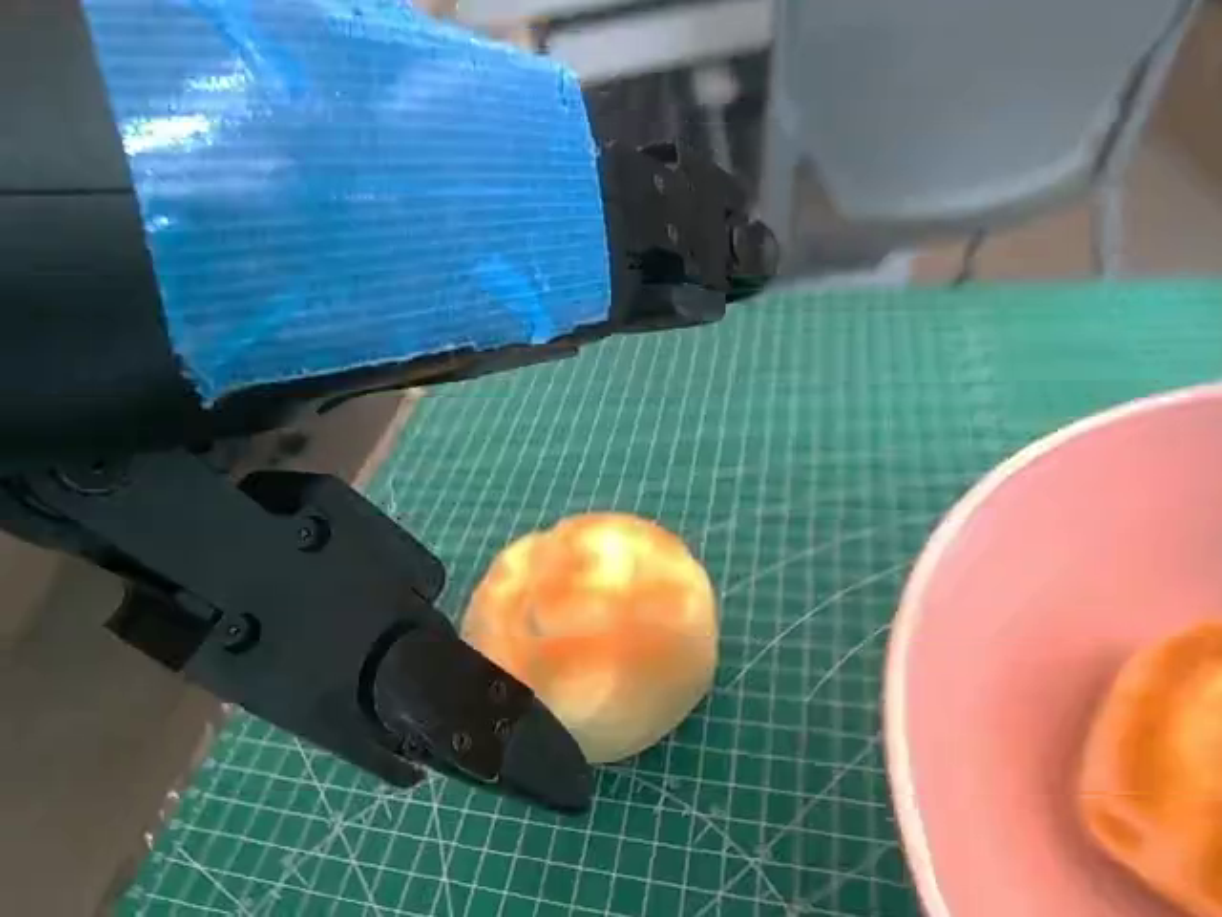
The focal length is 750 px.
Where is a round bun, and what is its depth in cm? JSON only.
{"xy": [594, 619], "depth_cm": 21.1}
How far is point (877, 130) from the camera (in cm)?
79.1
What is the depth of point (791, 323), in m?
0.372
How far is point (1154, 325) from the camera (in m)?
0.321
